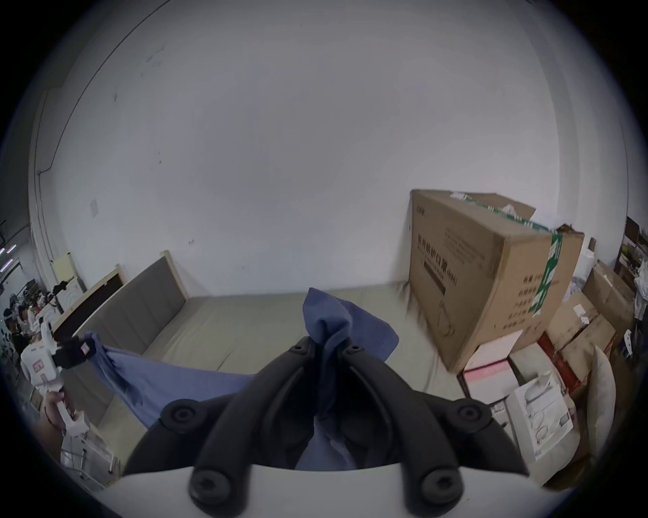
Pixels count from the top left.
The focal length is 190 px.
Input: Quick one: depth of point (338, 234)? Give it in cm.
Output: It's 94 cm away.
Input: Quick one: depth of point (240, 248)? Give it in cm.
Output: It's 100 cm away.
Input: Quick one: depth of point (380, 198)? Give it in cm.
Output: It's 85 cm away.
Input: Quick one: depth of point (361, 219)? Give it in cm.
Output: It's 90 cm away.
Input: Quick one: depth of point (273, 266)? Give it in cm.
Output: It's 104 cm away.
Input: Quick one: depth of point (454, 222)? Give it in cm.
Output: It's 49 cm away.
